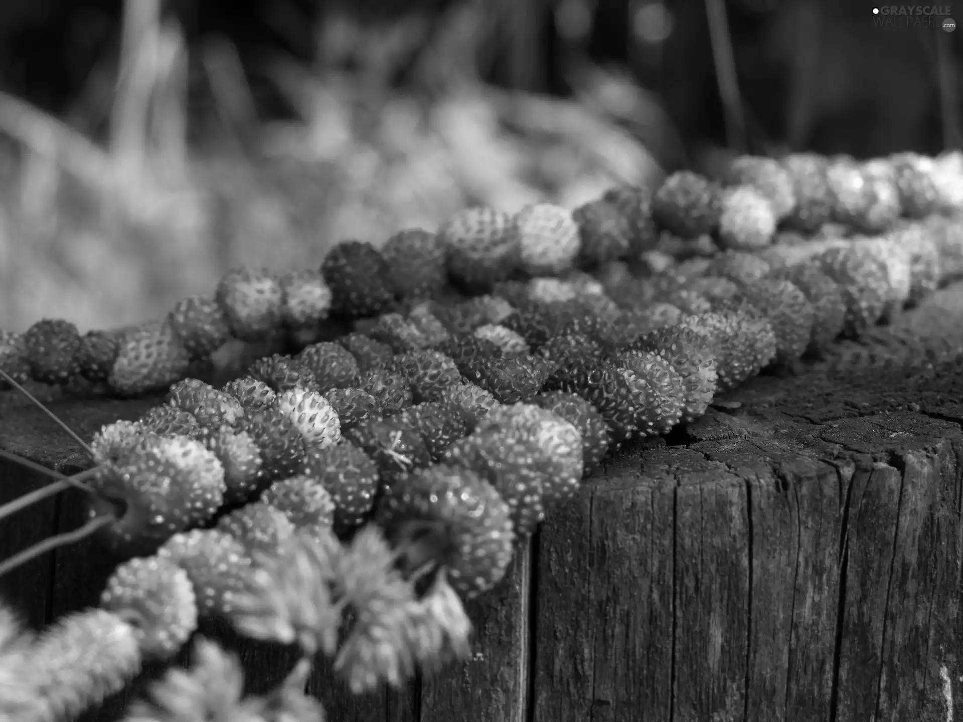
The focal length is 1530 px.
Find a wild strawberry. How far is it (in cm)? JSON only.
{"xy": [450, 527], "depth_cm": 13.9}
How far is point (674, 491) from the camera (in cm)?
15.5
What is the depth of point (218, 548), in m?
0.138
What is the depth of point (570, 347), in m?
0.177
